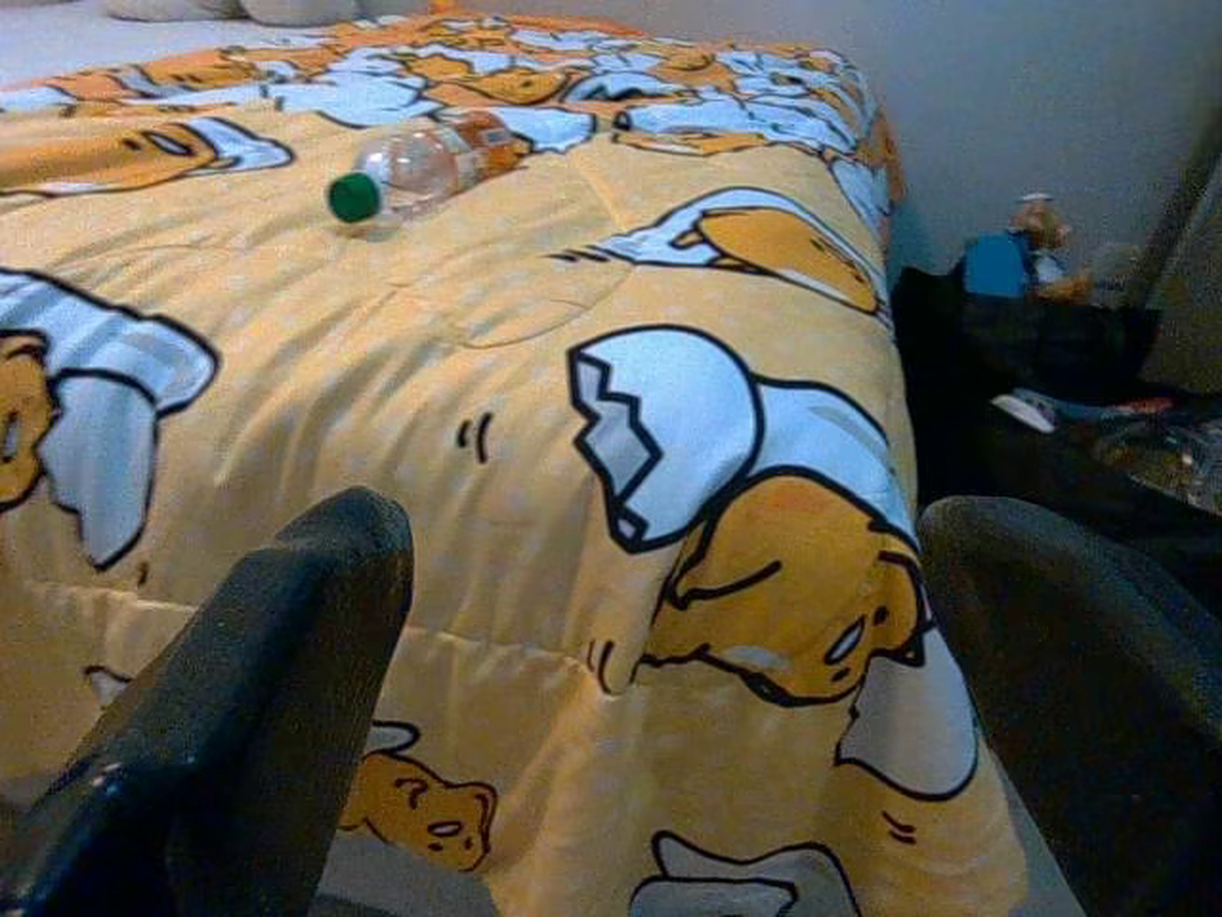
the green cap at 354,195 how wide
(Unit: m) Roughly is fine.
~0.03 meters
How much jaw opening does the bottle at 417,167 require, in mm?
~53 millimeters
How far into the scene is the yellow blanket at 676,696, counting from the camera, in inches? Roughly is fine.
~15 inches
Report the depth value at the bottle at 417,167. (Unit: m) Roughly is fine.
~0.51 meters
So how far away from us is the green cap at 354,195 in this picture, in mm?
~472 millimeters
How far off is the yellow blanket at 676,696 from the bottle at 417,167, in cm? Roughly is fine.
~37 centimeters
